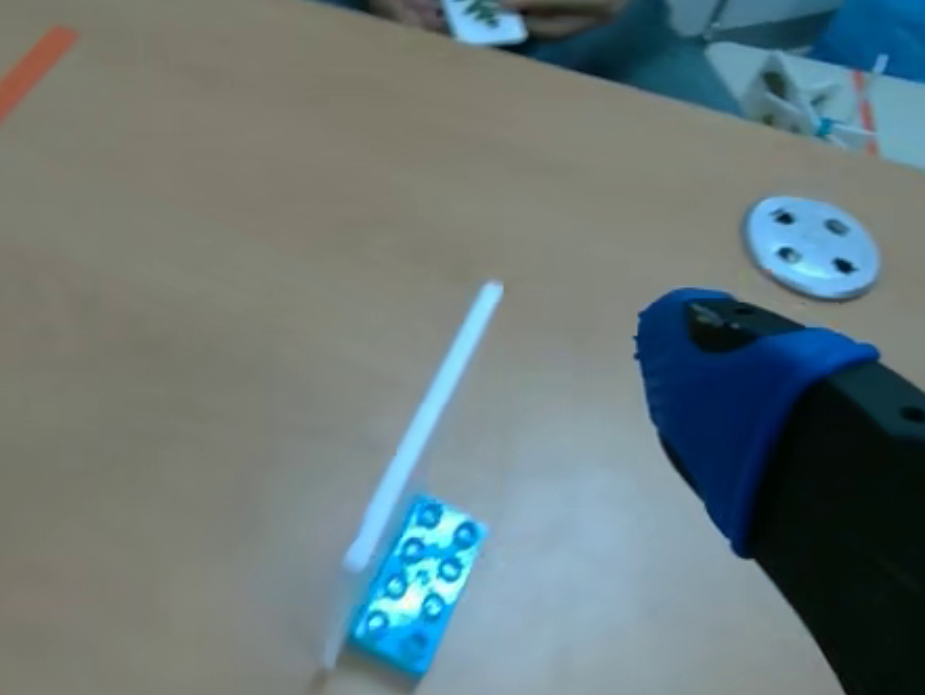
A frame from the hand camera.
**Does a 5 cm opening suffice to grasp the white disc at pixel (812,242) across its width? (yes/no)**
No.

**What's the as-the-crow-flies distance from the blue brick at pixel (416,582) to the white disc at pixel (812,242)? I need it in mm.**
approx 310 mm

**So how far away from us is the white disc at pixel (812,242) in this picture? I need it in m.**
About 0.467 m.

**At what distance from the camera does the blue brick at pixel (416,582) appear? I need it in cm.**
Close to 32.3 cm.

